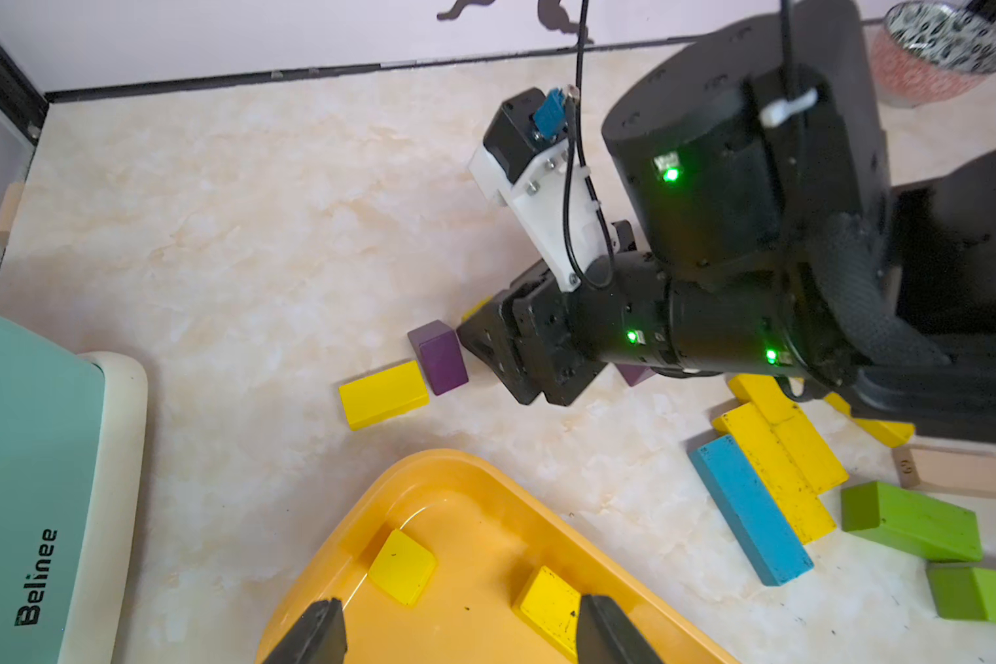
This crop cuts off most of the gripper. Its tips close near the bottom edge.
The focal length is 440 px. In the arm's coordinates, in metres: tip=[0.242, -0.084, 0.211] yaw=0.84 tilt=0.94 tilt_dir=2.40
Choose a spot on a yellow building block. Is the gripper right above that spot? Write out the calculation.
Yellow building block: at (400, 571)
Going straight down, the gripper lands at: (454, 619)
Gap right in the picture ≈ -0.031 m
Gap up in the picture ≈ 0.024 m
Picture right, in the arm's axes = (cos(yaw), sin(yaw)) = (cos(0.84), sin(0.84)) = (0.667, 0.745)
Picture up, in the arm's axes = (-sin(yaw), cos(yaw)) = (-0.745, 0.667)
Move = gap right · picture right + gap up · picture up = -0.031 · (0.667, 0.745) + 0.024 · (-0.745, 0.667) = (-0.039, -0.007) m
Goal = tip + move = (0.242, -0.084) + (-0.039, -0.007) = (0.203, -0.091) m
Length of the move = √((-0.039)² + (-0.007)²) = 0.040 m
Lined up (within 0.02 m)? 0.040 ≥ 0.02, so no
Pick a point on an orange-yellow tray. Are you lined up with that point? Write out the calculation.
Orange-yellow tray: at (448, 659)
Going straight down, the gripper lands at: (454, 619)
Gap right in the picture ≈ -0.003 m
Gap up in the picture ≈ -0.019 m
Picture right, in the arm's axes = (cos(yaw), sin(yaw)) = (cos(0.84), sin(0.84)) = (0.667, 0.745)
Picture up, in the arm's axes = (-sin(yaw), cos(yaw)) = (-0.745, 0.667)
Move = gap right · picture right + gap up · picture up = -0.003 · (0.667, 0.745) + (-0.019) · (-0.745, 0.667) = (0.012, -0.015) m
Goal = tip + move = (0.242, -0.084) + (0.012, -0.015) = (0.254, -0.099) m
Length of the move = √(0.012² + (-0.015)²) = 0.019 m
Lined up (within 0.02 m)? 0.019 < 0.02, so yes
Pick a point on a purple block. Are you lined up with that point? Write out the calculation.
Purple block: at (435, 342)
Going straight down, the gripper lands at: (454, 619)
Gap right in the picture ≈ -0.013 m
Gap up in the picture ≈ 0.170 m
Picture right, in the arm's axes = (cos(yaw), sin(yaw)) = (cos(0.84), sin(0.84)) = (0.667, 0.745)
Picture up, in the arm's axes = (-sin(yaw), cos(yaw)) = (-0.745, 0.667)
Move = gap right · picture right + gap up · picture up = -0.013 · (0.667, 0.745) + 0.170 · (-0.745, 0.667) = (-0.135, 0.104) m
Goal = tip + move = (0.242, -0.084) + (-0.135, 0.104) = (0.107, 0.020) m
Length of the move = √((-0.135)² + 0.104²) = 0.170 m
Lined up (within 0.02 m)? 0.170 ≥ 0.02, so no
